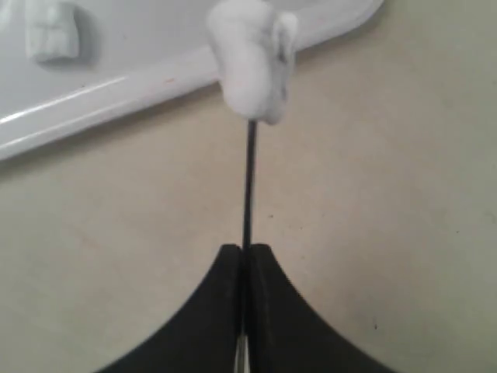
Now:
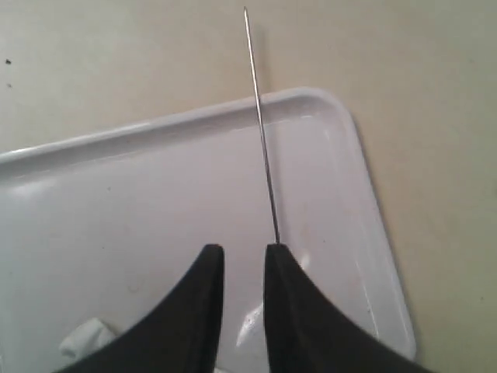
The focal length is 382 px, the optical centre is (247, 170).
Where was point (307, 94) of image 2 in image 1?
out of view
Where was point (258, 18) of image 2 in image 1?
out of view
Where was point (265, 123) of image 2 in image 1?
out of view
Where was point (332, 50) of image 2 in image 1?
out of view
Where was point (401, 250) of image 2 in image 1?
out of view
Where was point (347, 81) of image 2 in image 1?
out of view
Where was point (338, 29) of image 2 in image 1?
out of view
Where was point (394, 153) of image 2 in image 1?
out of view
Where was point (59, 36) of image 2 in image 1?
out of view
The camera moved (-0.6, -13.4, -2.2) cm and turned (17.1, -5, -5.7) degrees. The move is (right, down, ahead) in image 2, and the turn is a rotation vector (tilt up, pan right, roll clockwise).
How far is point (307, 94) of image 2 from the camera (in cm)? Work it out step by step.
Match in image 1: out of view, so can't triangulate
Depth ≈ 25.1 cm
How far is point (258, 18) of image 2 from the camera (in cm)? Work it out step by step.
Match in image 1: out of view, so can't triangulate
Depth ≈ 27.0 cm
